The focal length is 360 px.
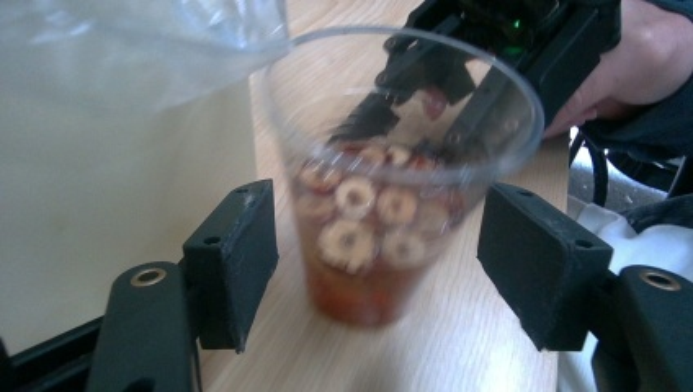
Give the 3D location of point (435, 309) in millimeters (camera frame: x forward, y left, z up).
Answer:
(152, -38, -48)

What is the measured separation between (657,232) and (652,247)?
0.02m

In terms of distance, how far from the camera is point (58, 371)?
0.06 metres

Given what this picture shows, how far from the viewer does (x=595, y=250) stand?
6.8 cm

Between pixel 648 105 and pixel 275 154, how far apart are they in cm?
20.3

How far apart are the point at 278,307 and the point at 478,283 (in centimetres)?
9.0

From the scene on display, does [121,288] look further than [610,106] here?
No

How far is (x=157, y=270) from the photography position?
70mm

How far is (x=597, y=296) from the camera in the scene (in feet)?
0.23

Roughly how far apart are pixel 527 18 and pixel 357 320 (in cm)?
13.9

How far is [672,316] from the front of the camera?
0.183 ft

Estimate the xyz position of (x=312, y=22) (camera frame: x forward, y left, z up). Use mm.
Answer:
(350, 33, 173)

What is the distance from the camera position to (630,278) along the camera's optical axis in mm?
64

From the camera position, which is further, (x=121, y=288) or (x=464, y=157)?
(x=464, y=157)

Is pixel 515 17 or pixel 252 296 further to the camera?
pixel 515 17

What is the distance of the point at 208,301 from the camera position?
0.236ft

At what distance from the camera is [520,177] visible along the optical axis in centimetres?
21.2

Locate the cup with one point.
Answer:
(384, 164)
